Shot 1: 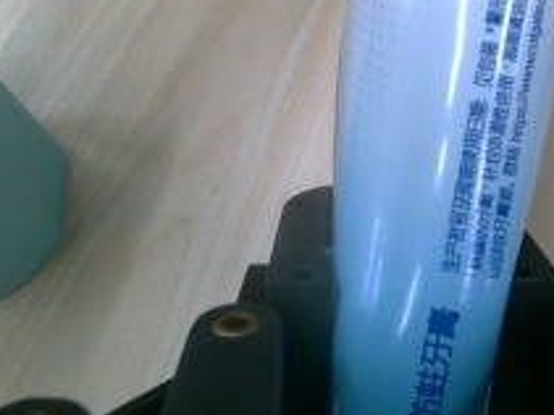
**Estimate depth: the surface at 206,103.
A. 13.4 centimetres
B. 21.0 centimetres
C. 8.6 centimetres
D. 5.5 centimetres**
B

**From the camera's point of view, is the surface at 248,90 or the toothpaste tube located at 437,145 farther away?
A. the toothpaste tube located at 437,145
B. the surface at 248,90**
B

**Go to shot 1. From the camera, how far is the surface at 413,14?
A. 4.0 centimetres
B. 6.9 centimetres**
B

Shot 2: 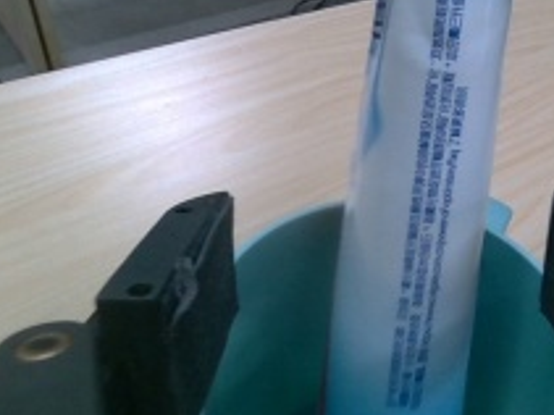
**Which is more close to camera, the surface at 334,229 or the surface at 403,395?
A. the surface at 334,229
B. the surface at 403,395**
B

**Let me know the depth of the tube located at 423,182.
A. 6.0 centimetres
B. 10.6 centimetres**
B

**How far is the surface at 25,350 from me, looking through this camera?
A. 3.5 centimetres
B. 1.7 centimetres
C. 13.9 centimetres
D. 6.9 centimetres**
D

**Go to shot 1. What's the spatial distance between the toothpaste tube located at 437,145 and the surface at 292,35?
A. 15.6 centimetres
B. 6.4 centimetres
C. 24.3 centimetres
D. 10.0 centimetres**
A

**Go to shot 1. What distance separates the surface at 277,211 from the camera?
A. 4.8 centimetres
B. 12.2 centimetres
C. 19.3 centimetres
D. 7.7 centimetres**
C

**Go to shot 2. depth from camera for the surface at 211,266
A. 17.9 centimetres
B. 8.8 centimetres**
B

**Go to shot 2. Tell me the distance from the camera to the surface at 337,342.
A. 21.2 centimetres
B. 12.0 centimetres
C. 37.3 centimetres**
B

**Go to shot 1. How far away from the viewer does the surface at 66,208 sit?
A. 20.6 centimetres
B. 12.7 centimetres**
A

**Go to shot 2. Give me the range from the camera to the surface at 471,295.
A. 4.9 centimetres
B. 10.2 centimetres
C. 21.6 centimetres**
B

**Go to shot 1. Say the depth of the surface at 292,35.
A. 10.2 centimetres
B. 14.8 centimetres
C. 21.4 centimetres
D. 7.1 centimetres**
C

